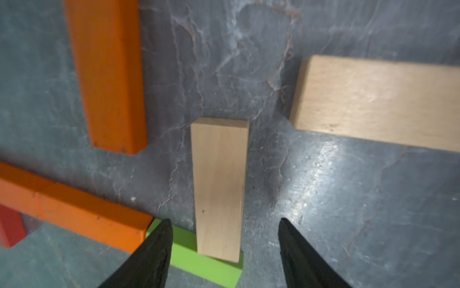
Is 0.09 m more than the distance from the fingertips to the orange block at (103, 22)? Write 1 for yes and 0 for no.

0

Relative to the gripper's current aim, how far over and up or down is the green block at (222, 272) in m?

0.003 m left / 0.051 m down

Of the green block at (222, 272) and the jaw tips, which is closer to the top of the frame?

The jaw tips

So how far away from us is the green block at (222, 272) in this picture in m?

Roughly 0.122 m

